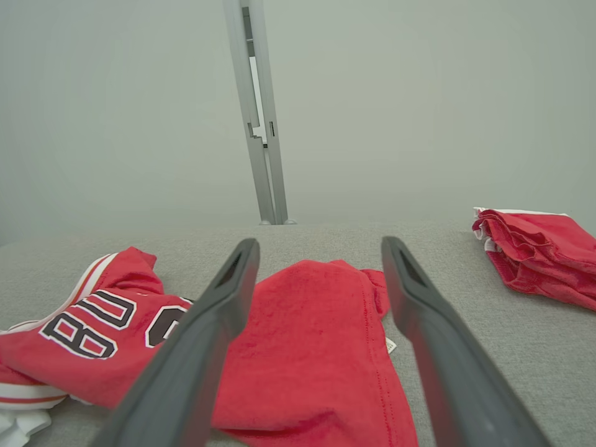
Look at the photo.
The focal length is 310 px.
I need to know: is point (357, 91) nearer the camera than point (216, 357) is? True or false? False
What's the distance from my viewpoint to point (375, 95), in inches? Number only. 26.6
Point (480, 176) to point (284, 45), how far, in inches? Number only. 21.5
